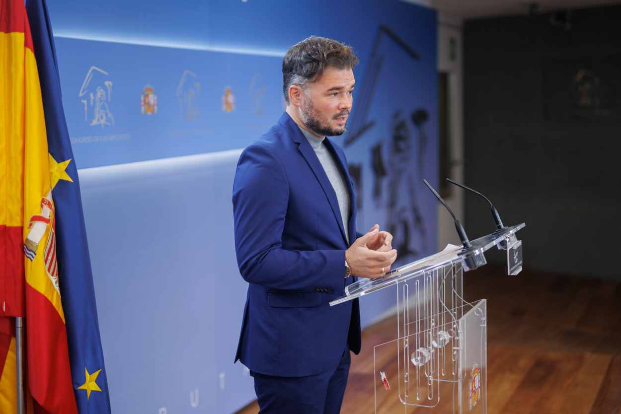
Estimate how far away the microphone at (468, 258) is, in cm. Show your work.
Opposite edges: (425, 179), (467, 270)
Physical span across the line of sight ≈ 23.5 cm
Span in pixels = √((467 − 425)² + (270 − 179)²) = 100 px
Focal length ≈ 680 px
Depth = focal length × physical span ÷ span in pixels = 680 × 23.5 ÷ 100 = 159.8 cm
